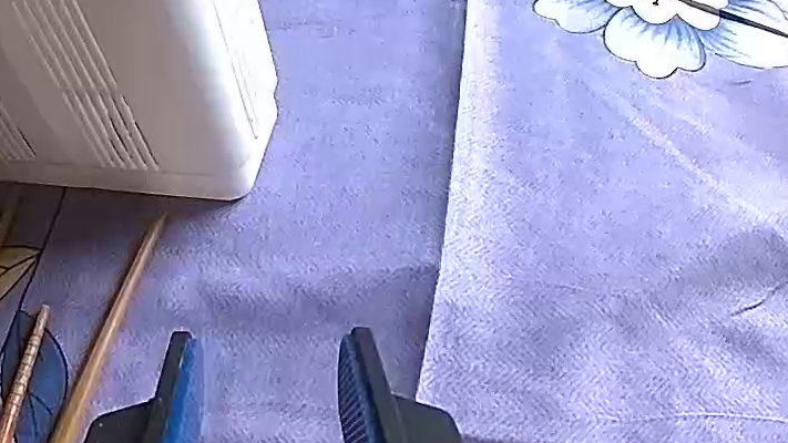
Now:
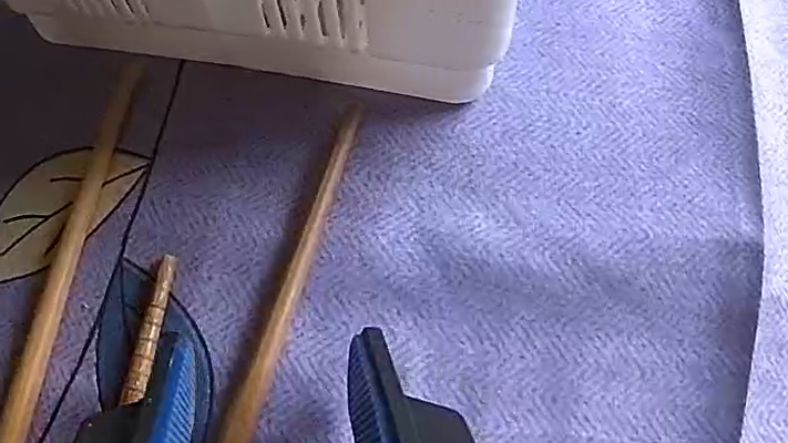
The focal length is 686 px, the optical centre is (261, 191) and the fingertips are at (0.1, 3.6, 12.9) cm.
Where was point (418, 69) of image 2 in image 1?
[195, 180]
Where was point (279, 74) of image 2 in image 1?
[123, 192]
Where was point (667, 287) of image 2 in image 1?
[364, 304]
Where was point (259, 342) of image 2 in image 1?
[94, 355]
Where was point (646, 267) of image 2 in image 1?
[348, 292]
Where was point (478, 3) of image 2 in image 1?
[209, 140]
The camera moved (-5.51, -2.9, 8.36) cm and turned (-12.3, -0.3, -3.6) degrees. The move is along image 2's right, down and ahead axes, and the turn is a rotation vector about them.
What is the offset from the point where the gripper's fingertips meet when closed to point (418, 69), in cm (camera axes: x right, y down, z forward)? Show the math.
Same point in image 1: (195, 180)
Lens distortion: small
Without the rotation = (195, 180) rotated by (12.3, 0.3, 3.6) degrees = (202, 26)
Disparity in x = 202 - 418 = -216 px
Pixels from centre = 202 - 261 = -59 px
Depth = (focal length * move right - pixels from centre * move ahead) / disparity = (686 * (-5.51) - (-59) * 8.36) / (-216) = (-3779.86 - (-493.24)) / (-216) = -3286.62 / (-216) = 15.2 cm
Right of the camera ≈ 3.6 cm
Down from the camera ≈ -2.8 cm
From the fingertips = (right, down, depth) - fingertips = (3.6, -2.8, 15.2) - (0.1, 3.6, 12.9) = (3.5, -6.4, 2.3) cm
Would closing now pinch that exact spot? no
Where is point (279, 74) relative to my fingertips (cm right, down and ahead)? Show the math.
Same point in image 1: (123, 192)
Lens distortion: small
Without the rotation = (123, 192) rotated by (12.3, 0.3, 3.6) degrees = (128, 34)
Disparity in x = 128 - 279 = -151 px
Pixels from centre = 128 - 261 = -133 px
Depth = (focal length * move right - pixels from centre * move ahead) / disparity = (686 * (-5.51) - (-133) * 8.36) / (-151) = (-3779.86 - (-1111.88)) / (-151) = -2667.98 / (-151) = 17.7 cm
Right of the camera = (x - centre x) * depth / focal length = (279 - 261) * 17.7 / 686 = 0.5 cm
Down from the camera = (y - centre y) * depth / focal length = (74 - 191) * 17.7 / 686 = -3.0 cm
From the fingertips = (right, down, depth) - fingertips = (0.5, -3.0, 17.7) - (0.1, 3.6, 12.9) = (0.4, -6.6, 4.8) cm
Would closing now pinch that exact spot? no
